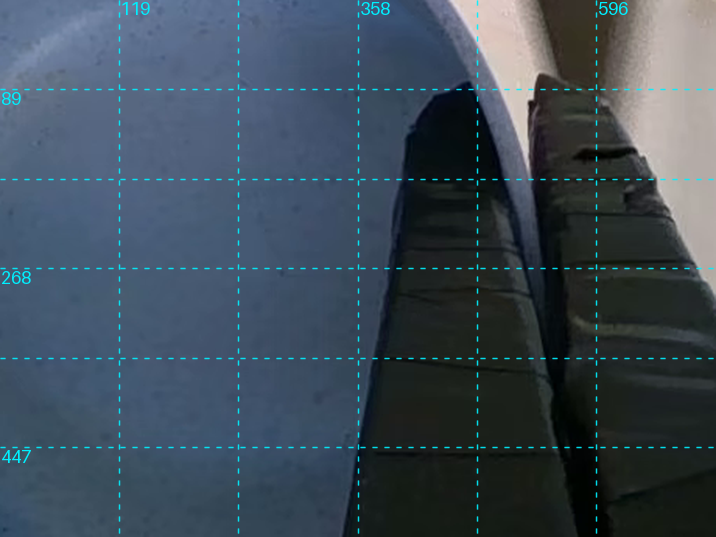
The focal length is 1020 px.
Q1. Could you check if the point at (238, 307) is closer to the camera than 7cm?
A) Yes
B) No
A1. B

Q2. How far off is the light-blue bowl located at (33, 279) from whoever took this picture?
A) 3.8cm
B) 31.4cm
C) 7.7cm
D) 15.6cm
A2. D

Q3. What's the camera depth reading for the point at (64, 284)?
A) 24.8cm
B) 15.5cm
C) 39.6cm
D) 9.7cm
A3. B

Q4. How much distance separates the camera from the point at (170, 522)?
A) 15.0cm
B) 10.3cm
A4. A

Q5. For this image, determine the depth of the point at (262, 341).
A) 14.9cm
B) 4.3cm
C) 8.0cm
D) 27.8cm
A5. A

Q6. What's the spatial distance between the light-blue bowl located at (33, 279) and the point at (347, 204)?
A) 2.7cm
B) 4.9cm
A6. B

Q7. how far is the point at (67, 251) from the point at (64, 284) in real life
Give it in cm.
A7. 0.5cm

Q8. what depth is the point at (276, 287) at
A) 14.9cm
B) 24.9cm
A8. A

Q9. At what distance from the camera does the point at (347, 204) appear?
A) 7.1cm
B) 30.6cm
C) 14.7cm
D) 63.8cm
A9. C

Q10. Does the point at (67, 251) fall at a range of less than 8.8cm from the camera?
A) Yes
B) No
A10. B

